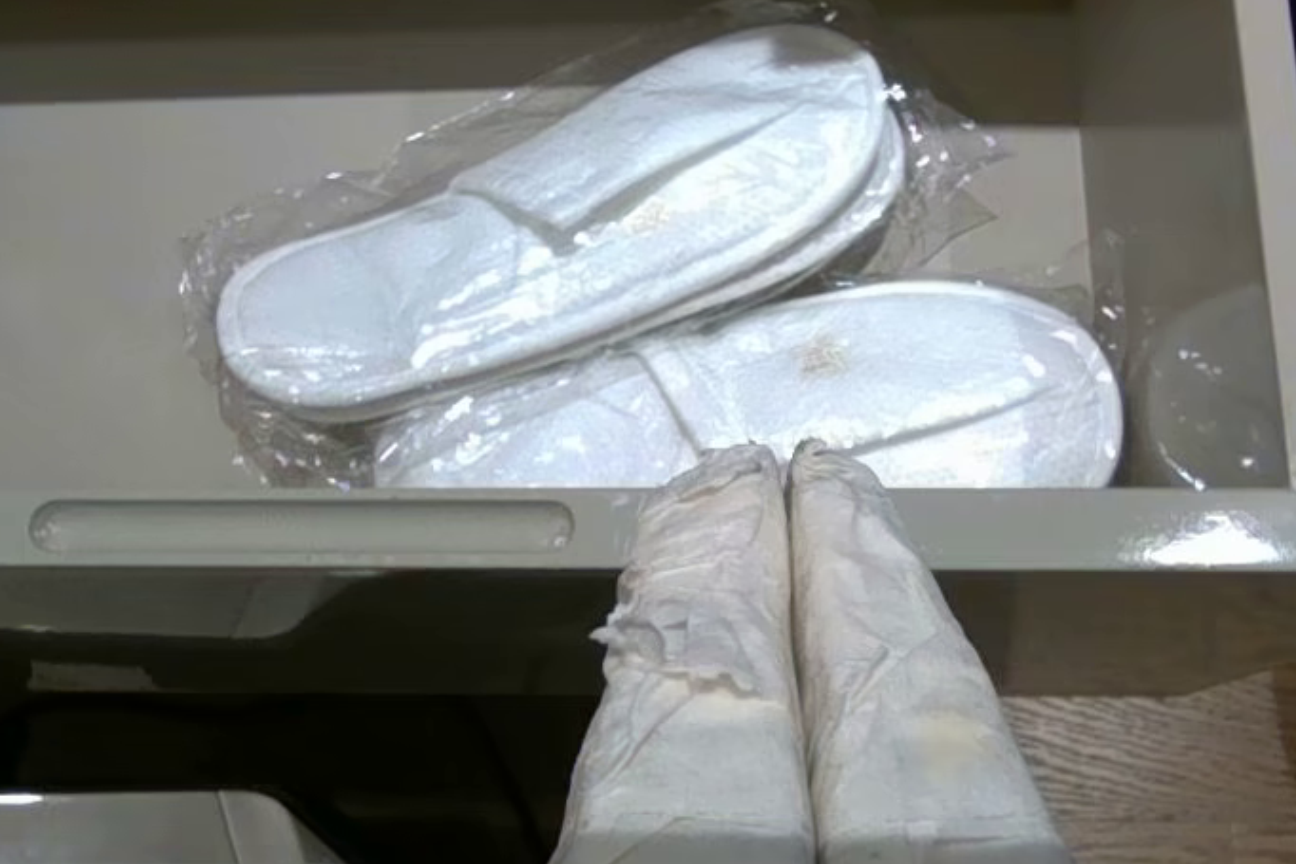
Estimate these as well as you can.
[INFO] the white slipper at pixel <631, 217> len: 26.0 cm.
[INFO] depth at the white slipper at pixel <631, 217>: 45.8 cm.
